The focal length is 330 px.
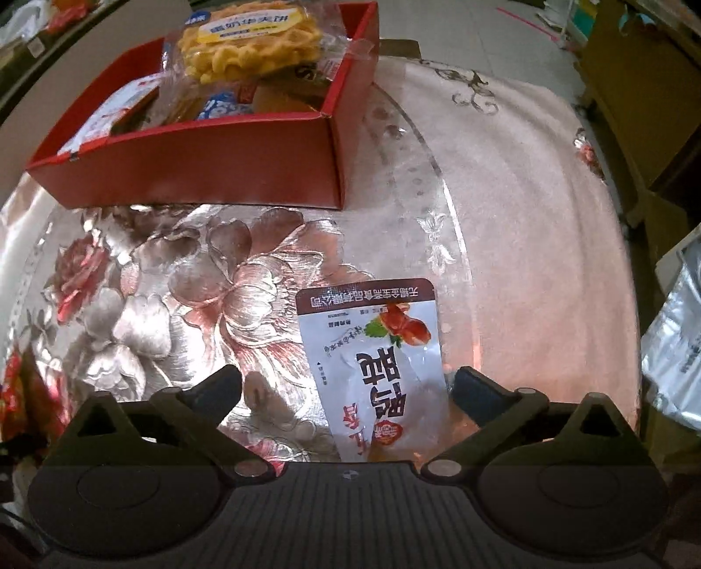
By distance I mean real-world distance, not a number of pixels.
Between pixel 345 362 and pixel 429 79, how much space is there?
25.4 centimetres

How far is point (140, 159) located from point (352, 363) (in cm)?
17.1

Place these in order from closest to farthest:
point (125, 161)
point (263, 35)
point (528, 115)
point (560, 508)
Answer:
1. point (560, 508)
2. point (263, 35)
3. point (125, 161)
4. point (528, 115)

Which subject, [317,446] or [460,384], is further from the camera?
[317,446]

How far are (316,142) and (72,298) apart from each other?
0.714ft

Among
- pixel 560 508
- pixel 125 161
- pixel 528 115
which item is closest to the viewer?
pixel 560 508

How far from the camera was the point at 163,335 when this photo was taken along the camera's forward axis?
16.9 cm

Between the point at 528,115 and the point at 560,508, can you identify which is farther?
the point at 528,115

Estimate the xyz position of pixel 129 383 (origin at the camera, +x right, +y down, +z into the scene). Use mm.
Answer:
(-133, 52, 161)

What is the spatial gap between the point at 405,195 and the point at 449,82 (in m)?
0.148

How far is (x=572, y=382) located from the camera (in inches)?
5.61

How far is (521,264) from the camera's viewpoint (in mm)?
168

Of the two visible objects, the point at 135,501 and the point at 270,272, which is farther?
the point at 270,272

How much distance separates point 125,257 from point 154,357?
0.082 m

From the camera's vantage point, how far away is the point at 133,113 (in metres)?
0.164

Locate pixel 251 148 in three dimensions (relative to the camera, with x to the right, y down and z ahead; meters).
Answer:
(-0.049, -0.074, 0.146)

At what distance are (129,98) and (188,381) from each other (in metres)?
0.212

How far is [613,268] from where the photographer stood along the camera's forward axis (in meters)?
0.161

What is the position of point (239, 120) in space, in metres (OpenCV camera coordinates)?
(-0.051, -0.082, 0.129)

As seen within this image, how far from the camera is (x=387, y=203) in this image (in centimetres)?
18.8

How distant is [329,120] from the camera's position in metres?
0.126

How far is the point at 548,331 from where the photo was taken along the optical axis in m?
0.153

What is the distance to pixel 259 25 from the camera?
4.77 inches
